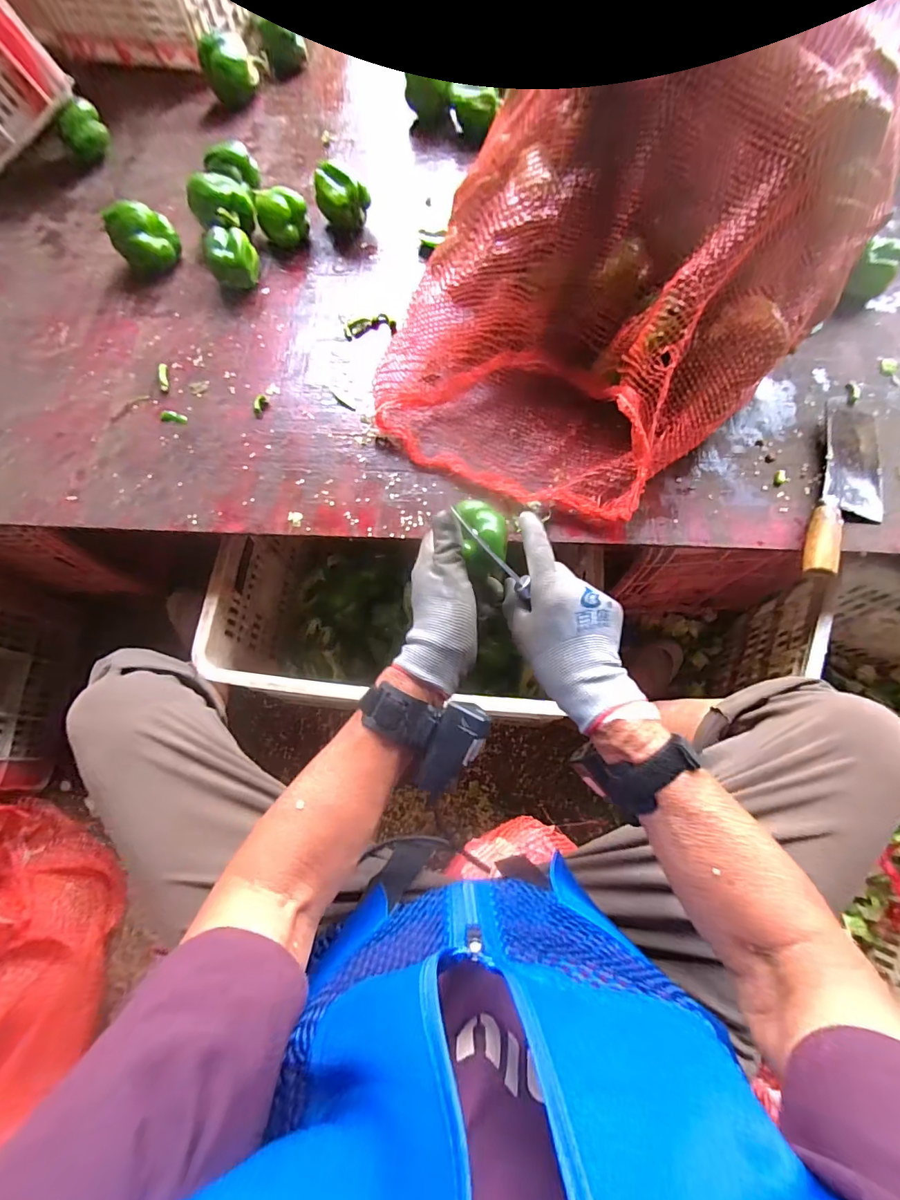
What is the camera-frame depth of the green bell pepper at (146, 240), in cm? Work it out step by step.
Opposite edges: (116, 201), (169, 273)
Physical size across the line of sight ≈ 13.1 cm
Size in the image = √((169 − 116)² + (273 − 201)²) = 89 px
Focal length ≈ 480 px
Depth = focal length × physical size ÷ size in the image = 480 × 13.1 ÷ 89 = 70.7 cm
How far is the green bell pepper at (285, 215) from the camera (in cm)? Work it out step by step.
Opposite edges: (282, 186), (282, 252)
Physical size across the line of sight ≈ 10.0 cm
Size in the image = 252 − 186 = 66 px
Depth = focal length × physical size ÷ size in the image = 480 × 10.0 ÷ 66 = 72.7 cm
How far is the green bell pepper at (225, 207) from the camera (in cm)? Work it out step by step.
Opposite edges: (187, 203), (254, 203)
Physical size across the line of sight ≈ 9.9 cm
Size in the image = 254 − 187 = 67 px
Depth = focal length × physical size ÷ size in the image = 480 × 9.9 ÷ 67 = 70.9 cm
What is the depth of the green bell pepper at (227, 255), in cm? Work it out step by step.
Opposite edges: (232, 225), (232, 292)
Physical size across the line of sight ≈ 9.7 cm
Size in the image = 292 − 225 = 67 px
Depth = focal length × physical size ÷ size in the image = 480 × 9.7 ÷ 67 = 69.5 cm
